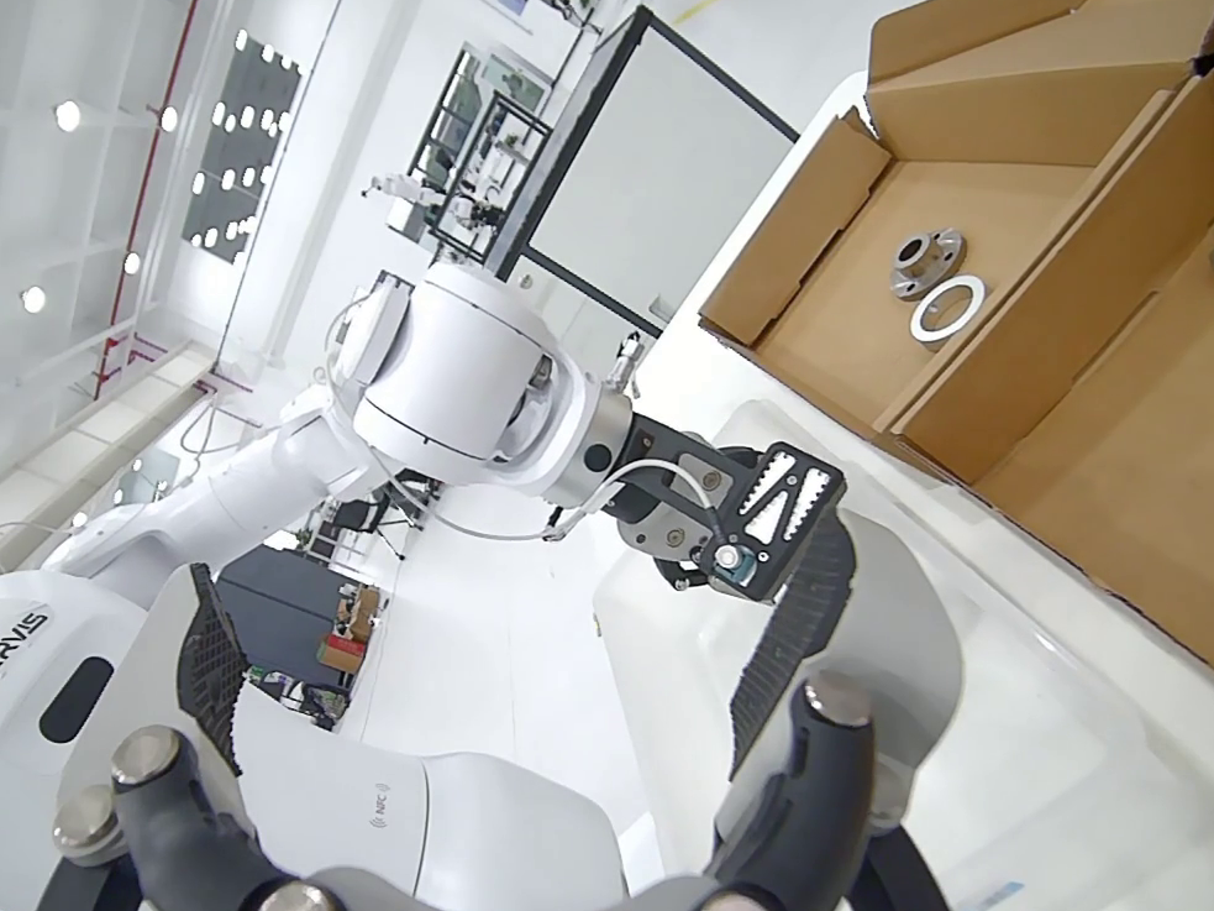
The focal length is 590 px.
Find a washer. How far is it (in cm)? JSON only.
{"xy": [929, 305], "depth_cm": 39.4}
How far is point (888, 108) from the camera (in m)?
0.47
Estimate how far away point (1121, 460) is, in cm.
26.1
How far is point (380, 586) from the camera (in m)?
5.59
